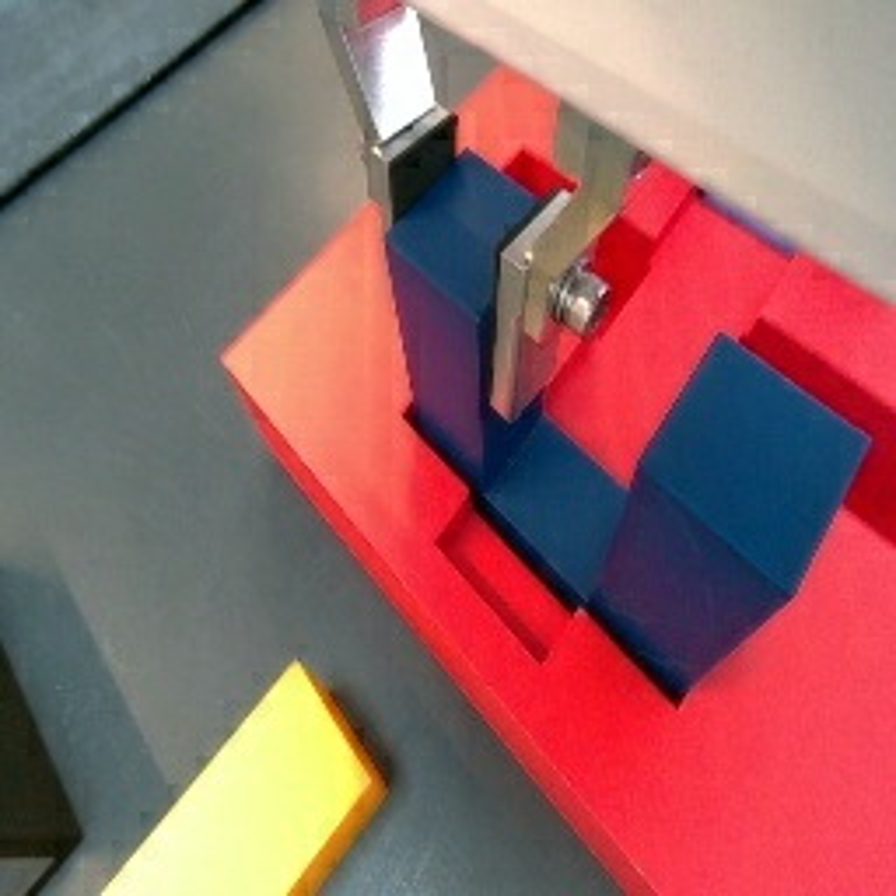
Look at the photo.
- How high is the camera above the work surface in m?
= 0.208
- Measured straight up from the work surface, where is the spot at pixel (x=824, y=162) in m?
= 0.164
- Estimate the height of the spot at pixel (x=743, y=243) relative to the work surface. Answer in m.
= 0.044
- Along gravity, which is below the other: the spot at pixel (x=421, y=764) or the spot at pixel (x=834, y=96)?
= spot at pixel (x=421, y=764)
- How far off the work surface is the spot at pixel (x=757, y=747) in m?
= 0.054
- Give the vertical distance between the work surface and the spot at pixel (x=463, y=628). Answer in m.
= 0.054
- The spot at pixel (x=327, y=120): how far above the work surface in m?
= 0.000
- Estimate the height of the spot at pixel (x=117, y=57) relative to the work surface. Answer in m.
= 0.017
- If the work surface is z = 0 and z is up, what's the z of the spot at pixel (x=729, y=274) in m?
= 0.044
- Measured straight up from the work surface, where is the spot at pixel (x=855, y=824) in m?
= 0.054
